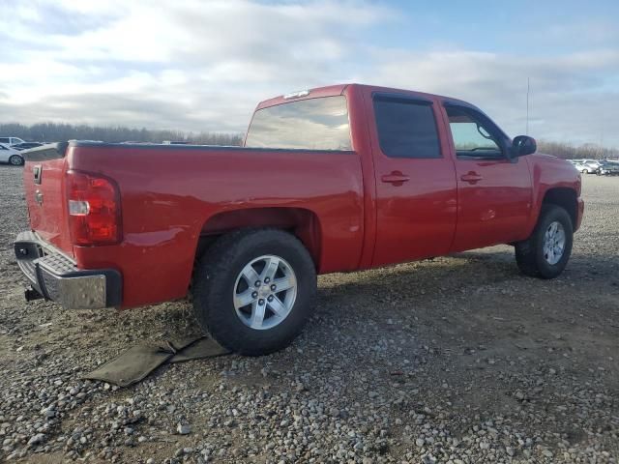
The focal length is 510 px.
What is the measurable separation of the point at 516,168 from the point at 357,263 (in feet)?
7.88

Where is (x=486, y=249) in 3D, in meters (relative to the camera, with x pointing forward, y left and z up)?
(7.71, -2.67, -0.27)

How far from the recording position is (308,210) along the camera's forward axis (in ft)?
12.3

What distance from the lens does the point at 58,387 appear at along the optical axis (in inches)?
122

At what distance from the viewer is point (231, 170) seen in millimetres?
3260

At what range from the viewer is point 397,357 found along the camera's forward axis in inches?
144

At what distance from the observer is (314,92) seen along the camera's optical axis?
15.2ft

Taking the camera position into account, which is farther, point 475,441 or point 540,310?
point 540,310

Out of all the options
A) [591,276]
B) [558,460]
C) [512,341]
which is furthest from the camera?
[591,276]

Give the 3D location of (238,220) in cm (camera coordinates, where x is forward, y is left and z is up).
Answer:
(360, 50, 8)

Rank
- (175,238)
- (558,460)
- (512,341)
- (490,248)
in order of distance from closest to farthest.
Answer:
(558,460) < (175,238) < (512,341) < (490,248)

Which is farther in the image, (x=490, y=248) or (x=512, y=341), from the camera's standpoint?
(x=490, y=248)

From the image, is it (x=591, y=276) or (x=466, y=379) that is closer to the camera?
(x=466, y=379)

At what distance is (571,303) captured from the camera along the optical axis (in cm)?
498

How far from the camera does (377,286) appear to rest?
17.5 feet

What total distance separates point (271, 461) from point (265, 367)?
94cm

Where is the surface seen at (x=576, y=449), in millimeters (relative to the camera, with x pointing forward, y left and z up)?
(2621, -1375, -1117)

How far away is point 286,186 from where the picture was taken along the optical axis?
11.5 ft

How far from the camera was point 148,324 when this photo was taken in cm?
414

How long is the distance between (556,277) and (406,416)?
12.7ft

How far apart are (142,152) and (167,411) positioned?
4.87 ft

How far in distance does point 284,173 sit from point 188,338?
1441mm

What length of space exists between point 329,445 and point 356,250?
1.72 metres
